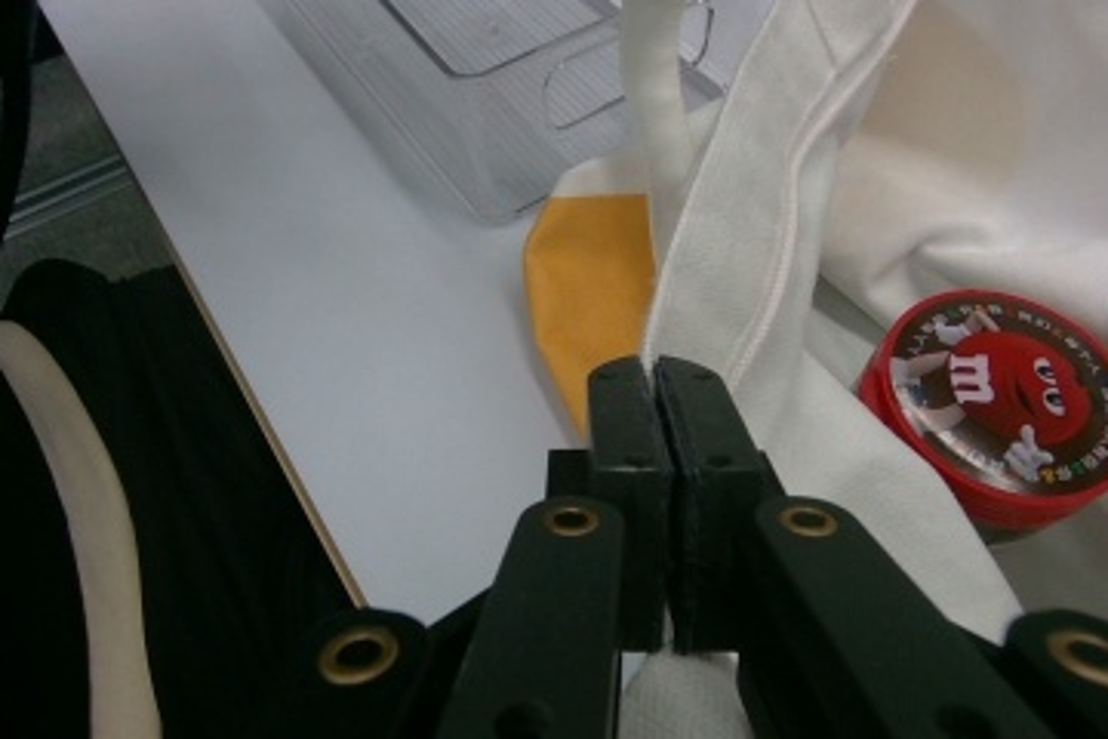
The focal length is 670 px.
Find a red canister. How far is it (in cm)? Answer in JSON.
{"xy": [992, 383], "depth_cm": 17.0}
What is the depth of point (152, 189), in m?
0.315
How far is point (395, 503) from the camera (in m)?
0.235
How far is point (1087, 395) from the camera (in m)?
0.169
